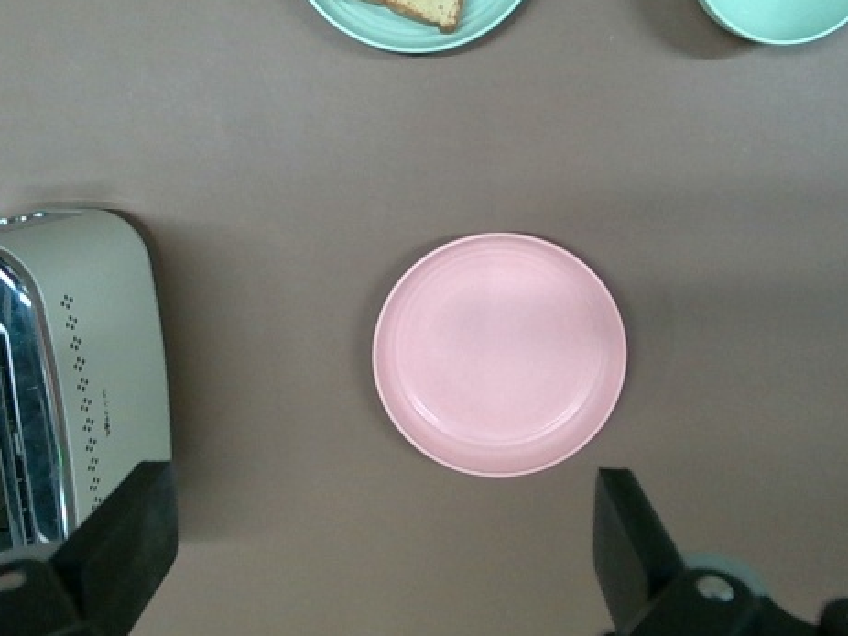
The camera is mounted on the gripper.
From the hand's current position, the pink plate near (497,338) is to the right.
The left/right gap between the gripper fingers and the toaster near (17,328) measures 22.9 cm to the left.
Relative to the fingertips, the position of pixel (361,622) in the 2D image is lower.
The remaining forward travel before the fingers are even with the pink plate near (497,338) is 41.3 cm.
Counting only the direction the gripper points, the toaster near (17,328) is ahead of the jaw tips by 24.2 cm.
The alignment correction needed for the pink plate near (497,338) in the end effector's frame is 6.2 cm to the right and 5.7 cm down.
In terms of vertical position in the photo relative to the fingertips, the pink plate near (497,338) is further up.
